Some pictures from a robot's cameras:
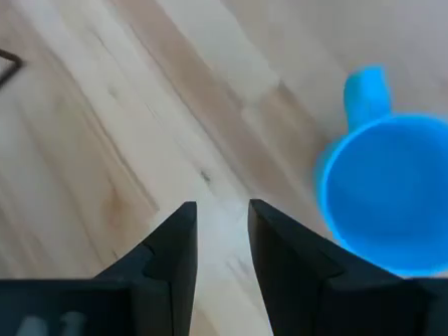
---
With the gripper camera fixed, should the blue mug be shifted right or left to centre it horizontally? left
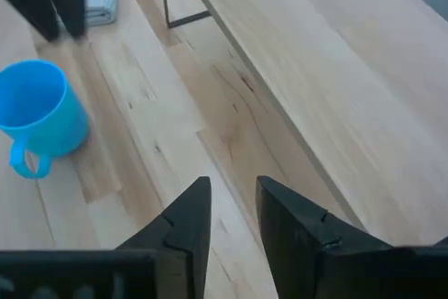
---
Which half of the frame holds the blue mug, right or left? left
